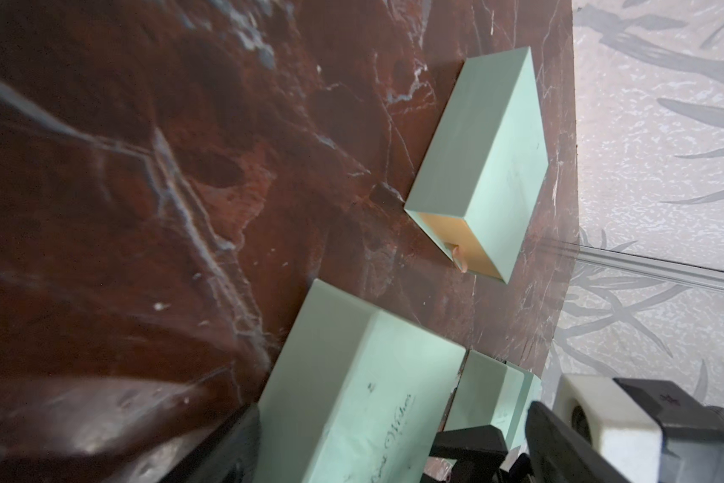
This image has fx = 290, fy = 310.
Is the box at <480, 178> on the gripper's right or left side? Right.
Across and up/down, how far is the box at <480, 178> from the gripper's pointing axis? Right: 1.6 in; up: 2.3 in.
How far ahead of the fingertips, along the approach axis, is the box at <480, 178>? 2.7 in.
